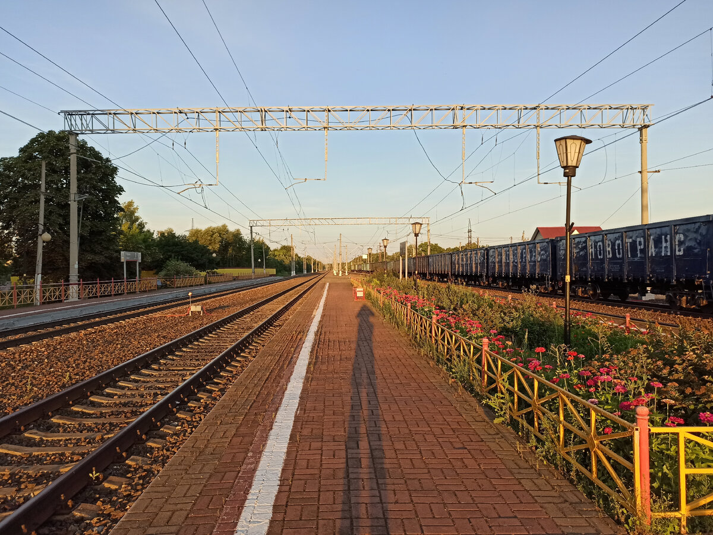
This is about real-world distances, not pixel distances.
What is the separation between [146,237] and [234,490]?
72676mm

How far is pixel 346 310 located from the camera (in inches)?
786

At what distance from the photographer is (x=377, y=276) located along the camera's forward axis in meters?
31.6

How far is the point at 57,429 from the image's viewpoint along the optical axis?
536 centimetres

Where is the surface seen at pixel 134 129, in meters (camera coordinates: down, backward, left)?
(-5.76, -19.45, 9.27)

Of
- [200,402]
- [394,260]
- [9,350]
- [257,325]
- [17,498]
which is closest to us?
[17,498]

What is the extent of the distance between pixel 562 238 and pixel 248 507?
21.9m

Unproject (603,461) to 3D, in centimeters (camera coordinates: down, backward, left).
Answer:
(140, -337, -179)

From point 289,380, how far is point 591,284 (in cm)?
1722

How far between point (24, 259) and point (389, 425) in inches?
1444

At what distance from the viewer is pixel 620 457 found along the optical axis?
3201 mm

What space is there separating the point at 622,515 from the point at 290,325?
1281 cm

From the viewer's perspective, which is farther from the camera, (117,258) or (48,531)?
(117,258)

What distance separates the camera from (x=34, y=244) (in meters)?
32.4

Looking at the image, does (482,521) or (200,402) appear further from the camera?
(200,402)

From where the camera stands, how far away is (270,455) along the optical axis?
4367mm

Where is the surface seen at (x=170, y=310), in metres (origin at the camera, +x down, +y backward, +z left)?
(1.94, -21.12, 8.42)

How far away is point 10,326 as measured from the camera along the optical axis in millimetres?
15234

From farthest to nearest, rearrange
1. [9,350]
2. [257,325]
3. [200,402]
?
[257,325]
[9,350]
[200,402]

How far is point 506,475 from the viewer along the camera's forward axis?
392 cm

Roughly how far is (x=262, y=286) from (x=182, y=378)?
129ft

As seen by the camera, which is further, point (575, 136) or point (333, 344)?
point (333, 344)

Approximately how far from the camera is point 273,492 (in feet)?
11.9
